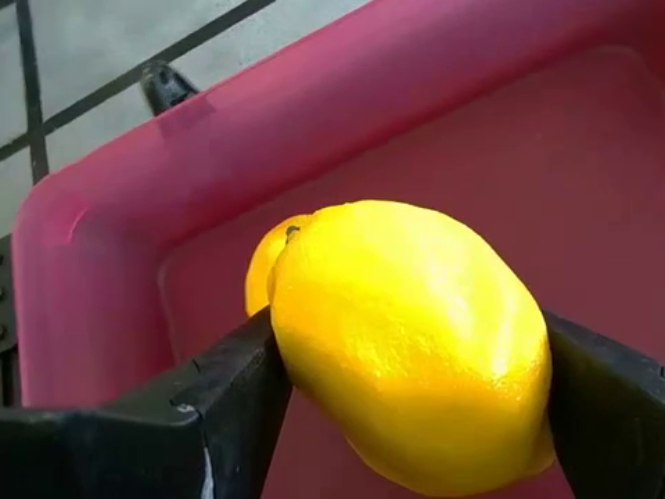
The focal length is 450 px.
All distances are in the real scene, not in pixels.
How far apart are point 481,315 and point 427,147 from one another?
0.409ft

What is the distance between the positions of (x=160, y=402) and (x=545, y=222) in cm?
14.9

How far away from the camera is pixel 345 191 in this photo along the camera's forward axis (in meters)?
0.196

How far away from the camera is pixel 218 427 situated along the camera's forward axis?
2.70 inches

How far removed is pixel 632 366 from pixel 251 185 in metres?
0.163

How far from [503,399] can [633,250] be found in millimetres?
113

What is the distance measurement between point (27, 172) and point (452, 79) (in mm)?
1826

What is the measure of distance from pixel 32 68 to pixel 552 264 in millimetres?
2173

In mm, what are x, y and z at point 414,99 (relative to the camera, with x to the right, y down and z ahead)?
(34, -62, 182)

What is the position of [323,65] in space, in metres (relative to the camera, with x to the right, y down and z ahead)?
(-0.003, -0.065, 0.161)

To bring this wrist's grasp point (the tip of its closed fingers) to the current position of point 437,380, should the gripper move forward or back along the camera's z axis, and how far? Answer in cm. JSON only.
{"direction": "back", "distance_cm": 3.3}

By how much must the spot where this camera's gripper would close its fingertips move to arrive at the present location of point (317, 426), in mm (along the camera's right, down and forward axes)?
(-24, 47, 62)

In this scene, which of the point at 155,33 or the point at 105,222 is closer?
the point at 105,222

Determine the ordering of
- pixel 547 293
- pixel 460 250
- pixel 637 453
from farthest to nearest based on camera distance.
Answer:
pixel 547 293
pixel 460 250
pixel 637 453

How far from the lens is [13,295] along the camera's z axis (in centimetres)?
22.1

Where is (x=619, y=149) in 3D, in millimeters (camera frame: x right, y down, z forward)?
(110, -39, 163)

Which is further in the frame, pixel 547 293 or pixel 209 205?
pixel 209 205

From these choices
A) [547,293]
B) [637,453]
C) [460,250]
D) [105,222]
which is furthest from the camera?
[105,222]

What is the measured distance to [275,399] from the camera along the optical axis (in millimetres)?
91

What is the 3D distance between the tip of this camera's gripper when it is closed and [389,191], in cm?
9.2

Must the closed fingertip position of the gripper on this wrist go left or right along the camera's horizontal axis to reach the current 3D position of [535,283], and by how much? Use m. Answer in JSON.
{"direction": "right", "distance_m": 0.056}

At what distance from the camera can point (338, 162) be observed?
0.199 m

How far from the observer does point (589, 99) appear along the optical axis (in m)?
0.172

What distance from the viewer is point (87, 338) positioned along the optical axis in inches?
6.86

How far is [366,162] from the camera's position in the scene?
197 mm

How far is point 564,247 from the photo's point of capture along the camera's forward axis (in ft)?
0.524

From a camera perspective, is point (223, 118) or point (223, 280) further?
point (223, 280)
